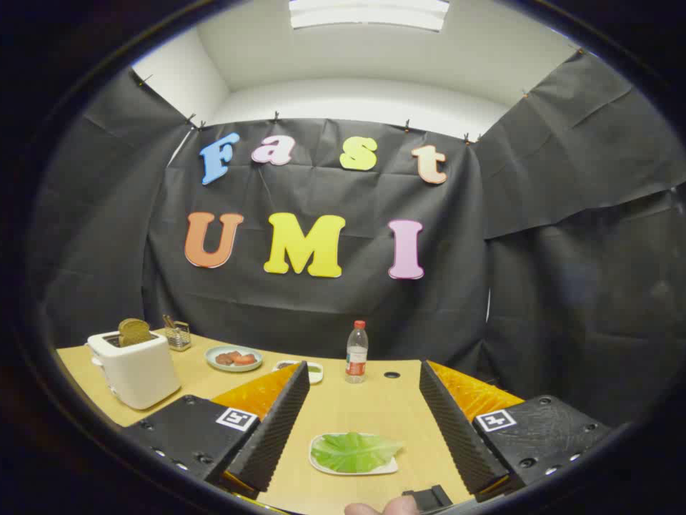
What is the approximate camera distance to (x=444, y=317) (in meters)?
0.968

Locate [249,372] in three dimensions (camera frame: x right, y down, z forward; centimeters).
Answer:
(-32.5, 42.4, 62.0)

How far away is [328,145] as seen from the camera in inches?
43.10

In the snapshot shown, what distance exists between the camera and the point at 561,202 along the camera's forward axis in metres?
0.493

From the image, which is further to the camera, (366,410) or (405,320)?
(405,320)

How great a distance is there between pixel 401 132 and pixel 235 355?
147.0cm

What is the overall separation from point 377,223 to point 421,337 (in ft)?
2.131

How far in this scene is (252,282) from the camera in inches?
39.29

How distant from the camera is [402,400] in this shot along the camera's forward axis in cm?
48.3

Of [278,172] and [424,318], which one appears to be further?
[278,172]

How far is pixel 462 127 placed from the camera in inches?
42.44

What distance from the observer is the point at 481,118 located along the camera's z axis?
104.2cm

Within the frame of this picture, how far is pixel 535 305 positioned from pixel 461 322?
0.395m

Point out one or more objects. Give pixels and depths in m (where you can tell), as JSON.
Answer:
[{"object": "green lettuce leaf", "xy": [355, 450]}, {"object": "small white tray", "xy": [321, 466]}, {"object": "white toaster", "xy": [133, 370]}, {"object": "small white dish", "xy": [315, 370], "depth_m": 0.677}, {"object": "plastic bottle", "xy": [356, 352], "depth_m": 0.619}, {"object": "small wire rack", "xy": [177, 335]}]

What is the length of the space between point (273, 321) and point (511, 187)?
127.5 centimetres

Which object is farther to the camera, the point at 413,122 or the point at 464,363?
the point at 413,122

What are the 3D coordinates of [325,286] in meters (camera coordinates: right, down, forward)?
(-0.079, 0.145, 1.008)

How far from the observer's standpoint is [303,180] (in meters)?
1.079
